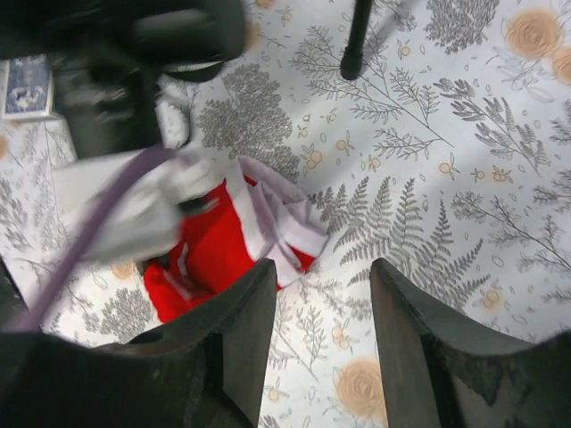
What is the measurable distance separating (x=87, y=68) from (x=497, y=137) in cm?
28.4

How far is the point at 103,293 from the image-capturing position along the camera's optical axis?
1.290 ft

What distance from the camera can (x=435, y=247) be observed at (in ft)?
0.970

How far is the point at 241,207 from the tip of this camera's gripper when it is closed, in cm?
16.4

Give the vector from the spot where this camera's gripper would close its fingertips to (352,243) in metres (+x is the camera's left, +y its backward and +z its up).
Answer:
(-0.042, -0.169, -0.005)

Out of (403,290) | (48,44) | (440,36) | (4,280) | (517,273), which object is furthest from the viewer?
(4,280)

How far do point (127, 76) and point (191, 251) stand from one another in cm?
15.4

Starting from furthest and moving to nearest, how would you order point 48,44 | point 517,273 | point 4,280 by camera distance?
point 4,280
point 517,273
point 48,44

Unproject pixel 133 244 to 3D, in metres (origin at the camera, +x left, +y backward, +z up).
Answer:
(0.068, -0.181, -0.014)

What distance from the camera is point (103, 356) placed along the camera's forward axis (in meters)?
0.041

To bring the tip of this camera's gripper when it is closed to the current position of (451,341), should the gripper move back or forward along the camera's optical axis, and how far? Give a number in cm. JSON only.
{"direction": "back", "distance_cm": 8.2}

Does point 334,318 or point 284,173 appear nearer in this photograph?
point 334,318

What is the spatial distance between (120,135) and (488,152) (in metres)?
0.262

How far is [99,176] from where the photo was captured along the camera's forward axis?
0.178 metres

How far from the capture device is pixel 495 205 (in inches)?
11.18

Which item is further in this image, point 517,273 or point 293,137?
point 293,137

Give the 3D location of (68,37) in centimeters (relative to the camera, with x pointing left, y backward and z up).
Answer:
(10.9, -20.7, 8.9)

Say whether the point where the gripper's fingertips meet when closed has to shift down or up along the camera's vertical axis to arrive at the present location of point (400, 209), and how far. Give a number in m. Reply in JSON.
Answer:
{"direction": "up", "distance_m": 0.024}

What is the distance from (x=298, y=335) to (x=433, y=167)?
179 millimetres

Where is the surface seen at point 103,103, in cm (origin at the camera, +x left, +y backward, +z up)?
(10.4, -23.3, 6.3)

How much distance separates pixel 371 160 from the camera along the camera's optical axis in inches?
12.62

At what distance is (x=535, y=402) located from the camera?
34 mm

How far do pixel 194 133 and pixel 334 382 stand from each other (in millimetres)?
258

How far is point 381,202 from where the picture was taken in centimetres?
31.4

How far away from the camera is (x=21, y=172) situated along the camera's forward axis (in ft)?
1.459

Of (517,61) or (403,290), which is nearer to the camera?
(403,290)

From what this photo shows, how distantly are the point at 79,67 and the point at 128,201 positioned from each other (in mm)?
101
